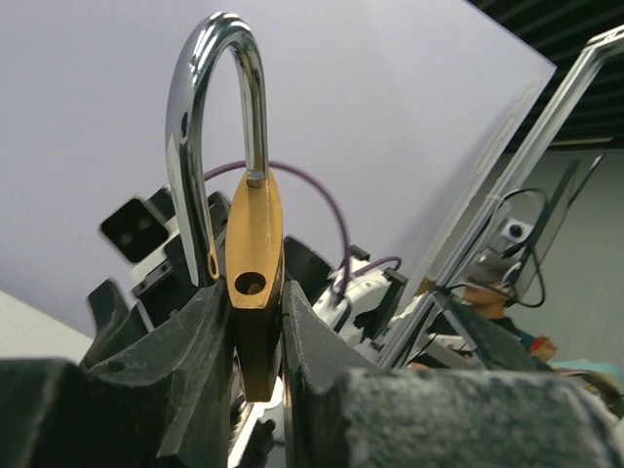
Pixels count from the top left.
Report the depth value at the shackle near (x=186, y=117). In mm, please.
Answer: 94 mm
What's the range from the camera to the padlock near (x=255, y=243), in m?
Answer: 0.125 m
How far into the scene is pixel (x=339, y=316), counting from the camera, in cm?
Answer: 49.2 cm
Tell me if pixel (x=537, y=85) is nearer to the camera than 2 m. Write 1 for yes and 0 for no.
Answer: 1
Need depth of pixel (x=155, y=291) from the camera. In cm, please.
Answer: 29.3 cm
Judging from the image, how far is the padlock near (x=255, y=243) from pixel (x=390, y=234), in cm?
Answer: 80.8 cm
